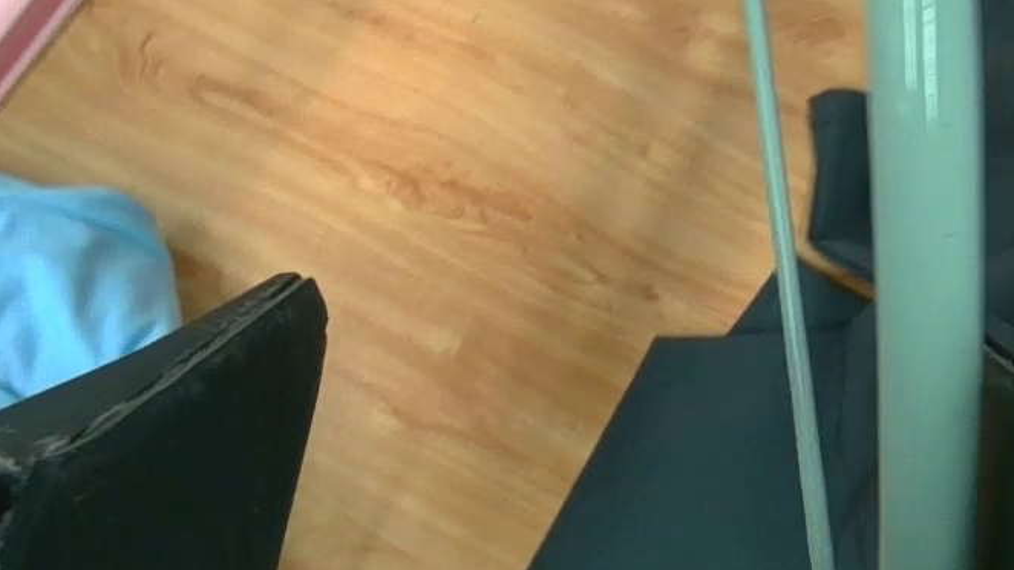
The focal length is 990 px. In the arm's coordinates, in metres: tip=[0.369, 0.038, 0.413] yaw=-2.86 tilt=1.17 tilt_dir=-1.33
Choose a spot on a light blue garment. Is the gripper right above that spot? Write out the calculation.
Light blue garment: pixel (39, 261)
Going straight down, the gripper lands at: (558, 431)
Gap right in the image: about -0.238 m
Gap up in the image: about 0.069 m
Image right, in the arm's axes = (cos(yaw), sin(yaw)) = (cos(-2.86), sin(-2.86)) = (-0.961, -0.278)
Image up, in the arm's axes = (-sin(yaw), cos(yaw)) = (0.278, -0.961)
Move = gap right * image right + gap up * image up = -0.238 * (-0.961, -0.278) + 0.069 * (0.278, -0.961) = (0.248, 0.000) m
Goal = tip + move = (0.369, 0.038) + (0.248, 0.000) = (0.617, 0.038) m
Length of the move = sqrt(0.248^2 + 0.000^2) = 0.248 m
Lined up (within 0.02 m)? 0.248 >= 0.02, so no
